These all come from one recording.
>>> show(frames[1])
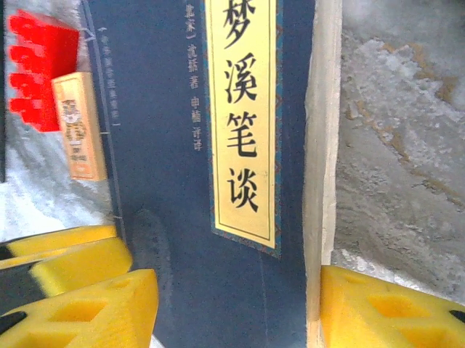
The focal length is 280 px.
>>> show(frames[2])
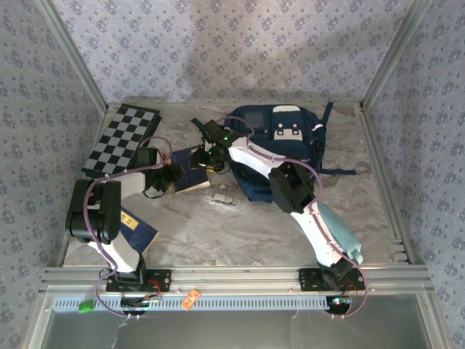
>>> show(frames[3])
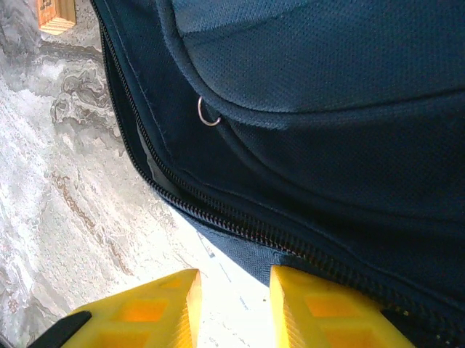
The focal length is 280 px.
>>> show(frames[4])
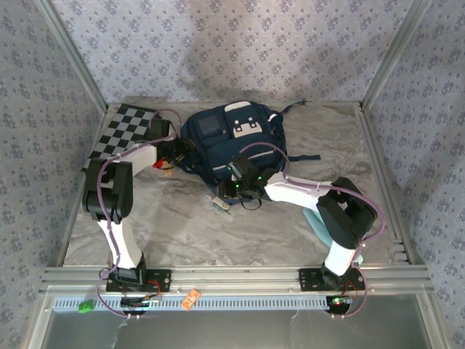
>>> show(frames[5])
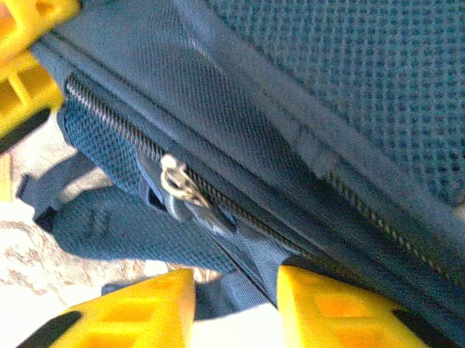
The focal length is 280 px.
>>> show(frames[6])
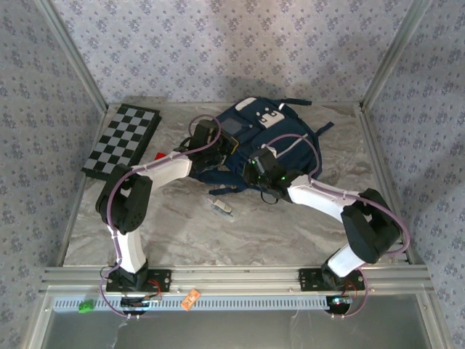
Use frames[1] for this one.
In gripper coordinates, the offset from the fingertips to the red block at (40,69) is 4.4 inches left, 2.3 inches up and 4.0 inches forward.
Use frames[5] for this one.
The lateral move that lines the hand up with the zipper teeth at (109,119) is 1.5 inches left.
